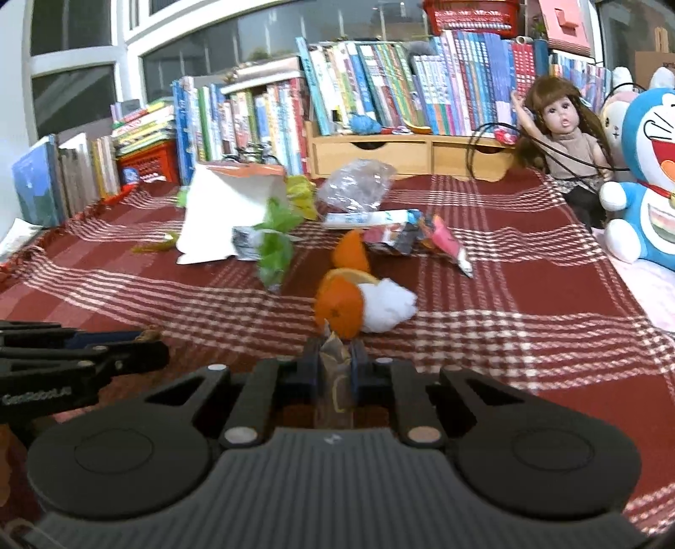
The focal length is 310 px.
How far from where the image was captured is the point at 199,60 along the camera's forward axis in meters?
0.86

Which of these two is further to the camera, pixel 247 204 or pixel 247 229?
pixel 247 204

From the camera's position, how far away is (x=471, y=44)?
1.548 ft

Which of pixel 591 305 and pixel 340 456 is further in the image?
pixel 591 305

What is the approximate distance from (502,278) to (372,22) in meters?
0.84

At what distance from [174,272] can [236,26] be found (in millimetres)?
915

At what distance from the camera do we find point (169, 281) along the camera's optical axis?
31.4 centimetres

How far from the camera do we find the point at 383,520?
0.04 metres

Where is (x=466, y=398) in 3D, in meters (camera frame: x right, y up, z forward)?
(0.032, -0.031, 0.066)

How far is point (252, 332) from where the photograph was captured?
9.19 inches

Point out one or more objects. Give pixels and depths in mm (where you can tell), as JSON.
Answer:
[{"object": "wooden drawer shelf", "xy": [401, 153], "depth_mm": 599}, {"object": "clear plastic bag", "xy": [357, 190]}, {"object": "white tissue wad", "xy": [388, 305], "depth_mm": 204}, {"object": "orange peel", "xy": [339, 304], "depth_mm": 212}, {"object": "thin brownish wrapper", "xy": [335, 382]}]

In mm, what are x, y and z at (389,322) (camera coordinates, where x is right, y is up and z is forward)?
(37, -36, 205)

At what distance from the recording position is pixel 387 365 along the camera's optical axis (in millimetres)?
91

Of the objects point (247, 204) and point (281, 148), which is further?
point (281, 148)

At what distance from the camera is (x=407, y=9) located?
647 millimetres

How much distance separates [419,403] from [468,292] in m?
0.20

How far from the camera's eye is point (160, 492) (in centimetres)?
3.6

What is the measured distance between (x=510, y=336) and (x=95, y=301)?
16.31 inches
